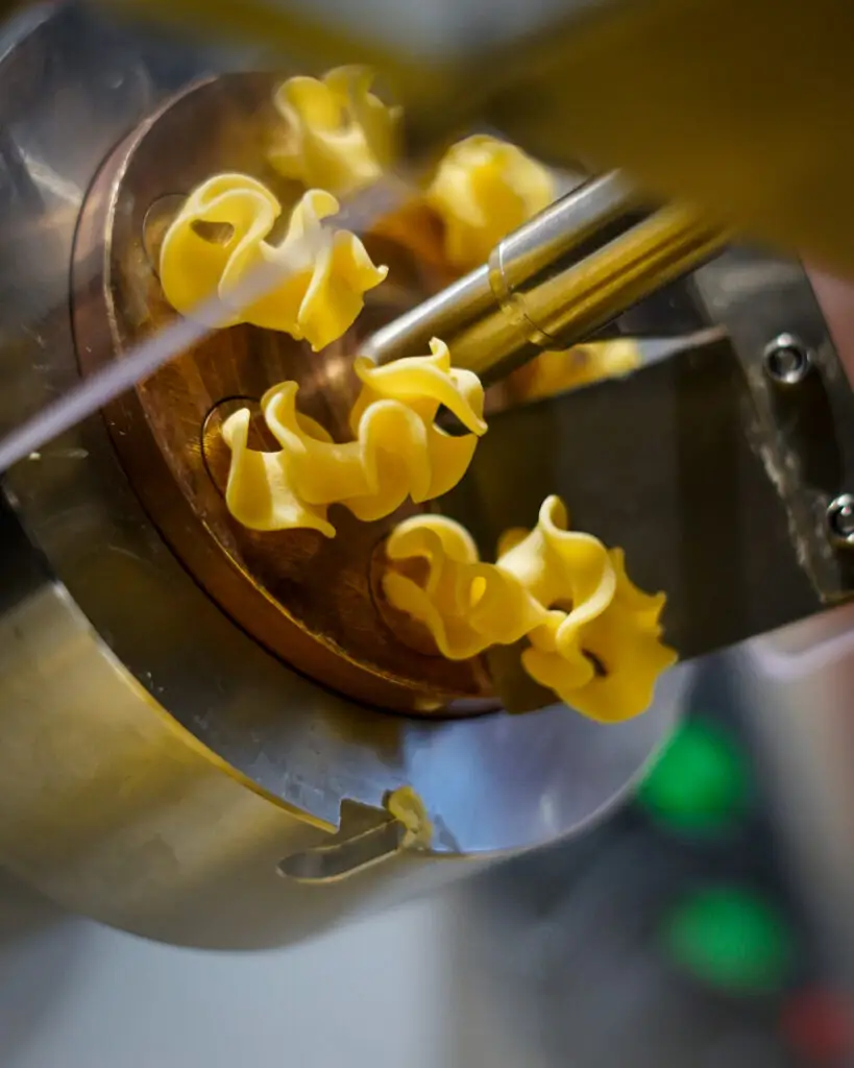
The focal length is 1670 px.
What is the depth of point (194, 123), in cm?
24.0
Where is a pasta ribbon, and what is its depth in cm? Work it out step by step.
Position in the image: (537, 608)
Opposite edges: (388, 543), (669, 665)
Span in the image = sqrt((669 - 388)^2 + (665 - 543)^2) = 306 px
Physical span ≈ 4.4 cm
Depth = focal length * physical span / span in the image = 1670 * 4.4 / 306 = 24.0 cm
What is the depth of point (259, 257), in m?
0.222
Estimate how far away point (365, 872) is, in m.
0.239
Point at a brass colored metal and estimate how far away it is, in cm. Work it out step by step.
Position in the image: (244, 364)
Opposite edges: (150, 121), (356, 698)
Span in the image = sqrt((356 - 150)^2 + (698 - 121)^2) = 613 px
Physical span ≈ 8.5 cm
Depth = focal length * physical span / span in the image = 1670 * 8.5 / 613 = 23.2 cm
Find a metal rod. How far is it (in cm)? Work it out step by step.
Position in the image: (555, 278)
Opposite edges: (379, 362), (696, 215)
Span in the image = sqrt((696 - 379)^2 + (362 - 215)^2) = 349 px
Physical span ≈ 4.4 cm
Depth = focal length * physical span / span in the image = 1670 * 4.4 / 349 = 21.1 cm
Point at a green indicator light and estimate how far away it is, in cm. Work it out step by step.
Position in the image: (730, 941)
Opposite edges: (667, 917), (791, 965)
Span in the image = sqrt((791 - 667)^2 + (965 - 917)^2) = 133 px
Physical span ≈ 2.7 cm
Depth = focal length * physical span / span in the image = 1670 * 2.7 / 133 = 33.9 cm
